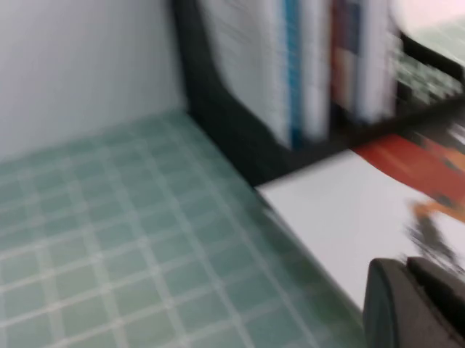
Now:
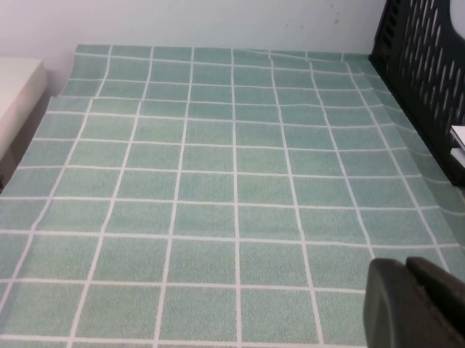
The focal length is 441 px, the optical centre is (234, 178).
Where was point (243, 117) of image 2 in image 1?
[91, 220]
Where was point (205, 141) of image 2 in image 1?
[61, 263]
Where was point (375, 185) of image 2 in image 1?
[221, 251]
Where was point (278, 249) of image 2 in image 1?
out of view
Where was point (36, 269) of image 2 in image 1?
out of view
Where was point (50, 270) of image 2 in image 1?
out of view
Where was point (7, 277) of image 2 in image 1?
out of view
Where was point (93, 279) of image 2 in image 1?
out of view
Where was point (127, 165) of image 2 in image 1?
out of view
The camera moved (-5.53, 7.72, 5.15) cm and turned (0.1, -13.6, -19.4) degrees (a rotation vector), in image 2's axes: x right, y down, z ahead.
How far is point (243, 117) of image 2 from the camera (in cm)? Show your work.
In image 1: (91, 220)
Lens distortion: small
With the camera's turn undone = (91, 220) rotated by (-0.1, 13.6, 19.4) degrees = (193, 188)
Shift in y = 188 − 117 = 71 px
Pixels from centre = 188 − 178 = 10 px
Depth = (focal length × move down − pixels from centre × move ahead) / shift = (441 × 7.72 − 10 × 5.15) / 71 = (3404.52 − 51.5) / 71 = 3353.02 / 71 = 47.2 cm
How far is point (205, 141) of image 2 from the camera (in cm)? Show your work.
In image 1: (61, 263)
Lens distortion: small
With the camera's turn undone = (61, 263) rotated by (-0.1, 13.6, 19.4) degrees = (155, 217)
Shift in y = 217 − 141 = 76 px
Pixels from centre = 217 − 178 = 39 px
Depth = (focal length × move down − pixels from centre × move ahead) / shift = (441 × 7.72 − 39 × 5.15) / 76 = (3404.52 − 200.85) / 76 = 3203.67 / 76 = 42.2 cm
